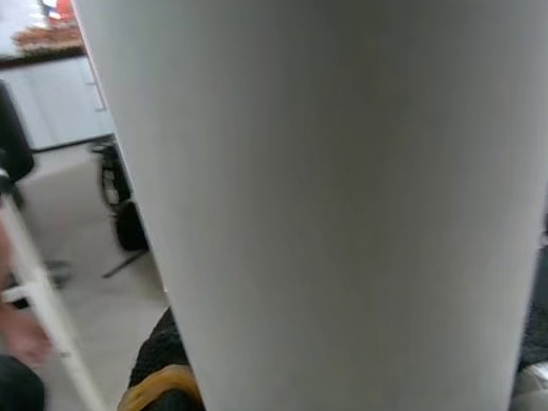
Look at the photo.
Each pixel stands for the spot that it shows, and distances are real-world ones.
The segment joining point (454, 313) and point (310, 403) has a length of 2.3 centimeters.
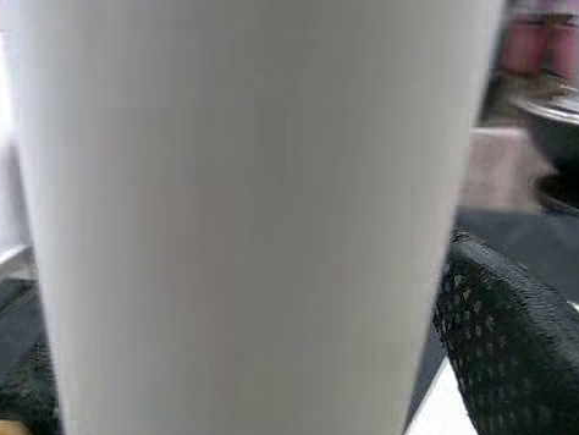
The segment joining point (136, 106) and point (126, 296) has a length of 2.1 centimeters.
